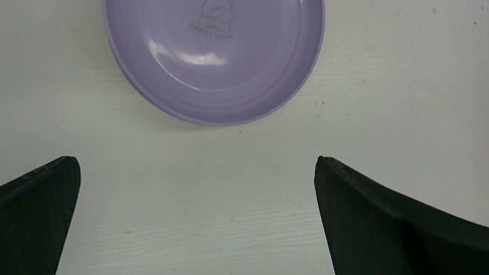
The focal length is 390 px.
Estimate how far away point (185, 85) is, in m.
0.363
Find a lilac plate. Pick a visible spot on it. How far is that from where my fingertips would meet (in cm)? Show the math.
Where the fingertips would meet: at (195, 165), depth ≈ 14.9 cm
Lilac plate: at (213, 3), depth ≈ 36.5 cm
Forward = object depth - fingertip depth = 36.5 - 14.9 = 21.6 cm
Right of the fingertips ≈ 0.8 cm
Down from the fingertips ≈ -12.7 cm
Straight-line distance = sqrt(forward^2 + right^2 + down^2) = sqrt(21.6^2 + 0.8^2 + (-12.7)^2) = 25.1 cm
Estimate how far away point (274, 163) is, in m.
0.410
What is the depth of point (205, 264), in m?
0.404
